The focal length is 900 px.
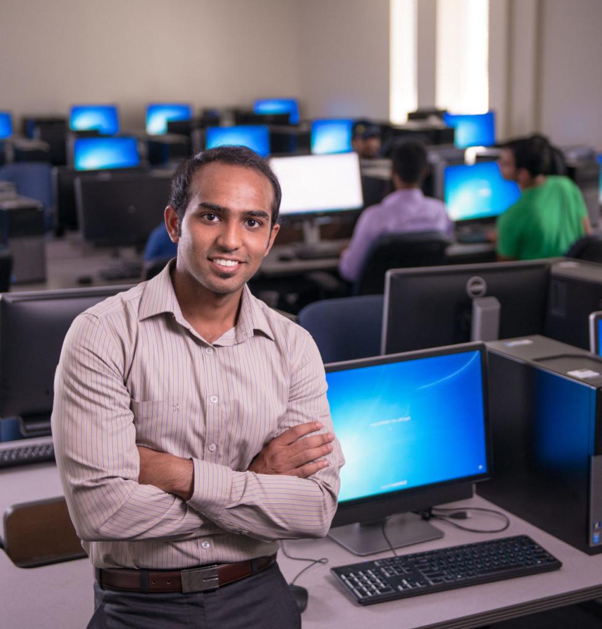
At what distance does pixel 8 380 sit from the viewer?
2.25m

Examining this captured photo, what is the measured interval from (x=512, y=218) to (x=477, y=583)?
2619mm

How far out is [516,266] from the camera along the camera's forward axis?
2.58 metres

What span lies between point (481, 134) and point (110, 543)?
7.05m

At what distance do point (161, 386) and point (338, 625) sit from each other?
589 millimetres

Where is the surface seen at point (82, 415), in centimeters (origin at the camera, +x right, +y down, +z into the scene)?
(-35, 16, 146)

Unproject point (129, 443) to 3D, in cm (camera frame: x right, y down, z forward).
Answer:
(-28, 21, 148)

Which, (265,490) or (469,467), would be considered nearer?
(265,490)

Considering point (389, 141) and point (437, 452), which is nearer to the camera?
point (437, 452)

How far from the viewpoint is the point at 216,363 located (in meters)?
1.57

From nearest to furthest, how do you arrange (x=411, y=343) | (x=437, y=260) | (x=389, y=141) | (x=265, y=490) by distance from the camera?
(x=265, y=490)
(x=411, y=343)
(x=437, y=260)
(x=389, y=141)

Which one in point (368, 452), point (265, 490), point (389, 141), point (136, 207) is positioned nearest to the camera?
point (265, 490)

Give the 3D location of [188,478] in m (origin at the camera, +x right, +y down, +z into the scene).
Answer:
(-0.18, 0.27, 1.48)

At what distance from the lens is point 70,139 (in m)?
8.40

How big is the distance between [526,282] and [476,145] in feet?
18.2

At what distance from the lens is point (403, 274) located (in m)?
2.43

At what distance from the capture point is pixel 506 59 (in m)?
7.96

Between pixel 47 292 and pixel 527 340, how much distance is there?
121 cm

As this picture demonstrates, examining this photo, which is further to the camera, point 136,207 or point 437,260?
point 136,207

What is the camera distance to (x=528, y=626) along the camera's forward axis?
2.79 m

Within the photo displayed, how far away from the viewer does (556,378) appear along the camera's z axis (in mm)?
2033

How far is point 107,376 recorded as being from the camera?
1475 mm

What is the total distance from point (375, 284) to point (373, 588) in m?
2.56
